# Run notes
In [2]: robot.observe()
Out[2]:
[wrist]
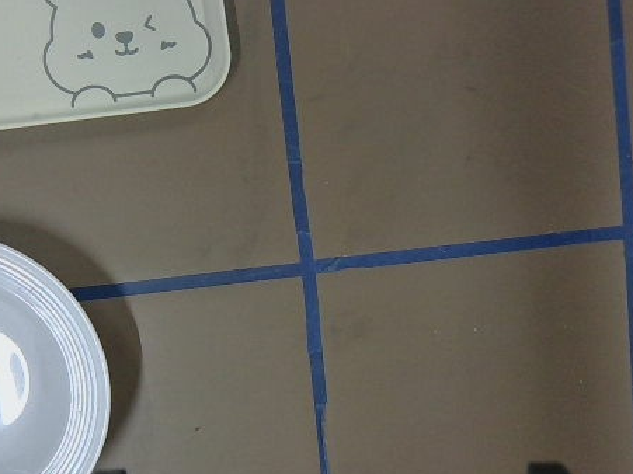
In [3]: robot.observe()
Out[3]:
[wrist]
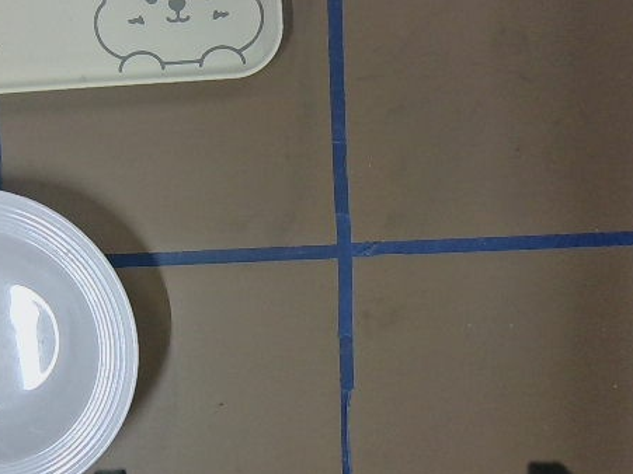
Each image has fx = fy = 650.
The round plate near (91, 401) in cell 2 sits 17.3 inches from the camera.
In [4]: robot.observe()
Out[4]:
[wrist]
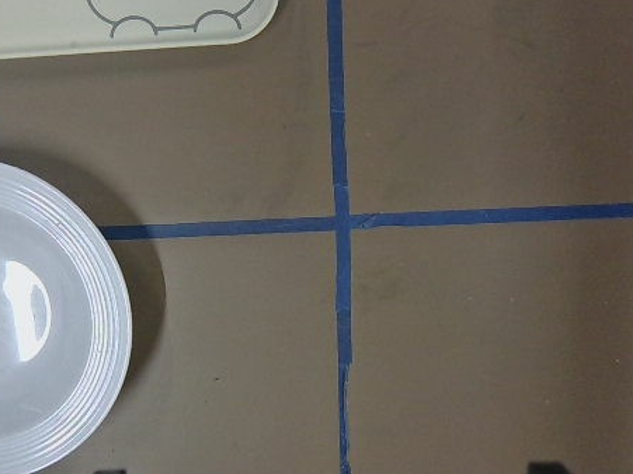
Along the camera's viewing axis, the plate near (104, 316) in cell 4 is 16.9 inches out.
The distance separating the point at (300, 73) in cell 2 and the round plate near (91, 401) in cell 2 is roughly 10.6 inches.
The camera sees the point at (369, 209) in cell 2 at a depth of 18.6 inches.
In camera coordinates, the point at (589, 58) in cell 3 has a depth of 18.1 inches.
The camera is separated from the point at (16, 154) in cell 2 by 17.6 inches.
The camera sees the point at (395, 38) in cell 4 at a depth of 17.4 inches.
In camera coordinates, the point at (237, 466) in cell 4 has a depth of 18.8 inches.
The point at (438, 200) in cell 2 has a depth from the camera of 18.7 inches.
